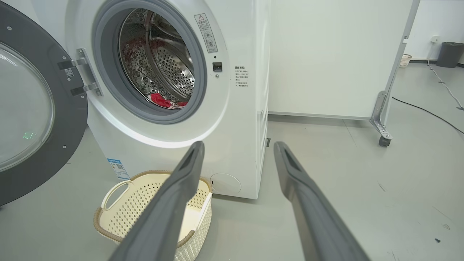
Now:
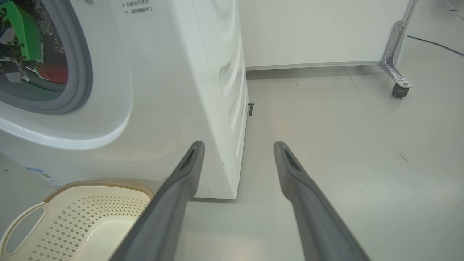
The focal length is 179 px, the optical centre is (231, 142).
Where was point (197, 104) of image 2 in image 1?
[252, 129]
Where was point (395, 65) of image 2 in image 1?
[382, 122]
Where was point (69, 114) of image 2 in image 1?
[169, 125]
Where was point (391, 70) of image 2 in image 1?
[378, 125]
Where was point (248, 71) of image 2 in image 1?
[269, 115]
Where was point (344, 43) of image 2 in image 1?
[343, 103]
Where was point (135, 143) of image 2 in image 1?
[206, 147]
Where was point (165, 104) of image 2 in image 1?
[235, 126]
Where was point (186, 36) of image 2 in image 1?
[258, 97]
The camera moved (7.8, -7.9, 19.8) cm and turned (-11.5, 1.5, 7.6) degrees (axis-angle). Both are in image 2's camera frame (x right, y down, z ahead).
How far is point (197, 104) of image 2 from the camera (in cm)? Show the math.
Same point in image 1: (252, 129)
Lens distortion: small
Without the rotation = (252, 129) rotated by (11.5, -1.5, -7.6) degrees = (244, 90)
Disparity in x = 244 − 197 = 47 px
Pixels from centre = 244 − 231 = 13 px
Depth = (focal length × move right − pixels from centre × move ahead) / disparity = (179 × 7.8 − 13 × 19.8) / 47 = (1396.2 − 257.4) / 47 = 1138.8 / 47 = 24.2 cm
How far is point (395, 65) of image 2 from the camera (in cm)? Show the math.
Same point in image 1: (382, 122)
Lens distortion: too large to triangulate
Estimated depth ≈ 69.3 cm
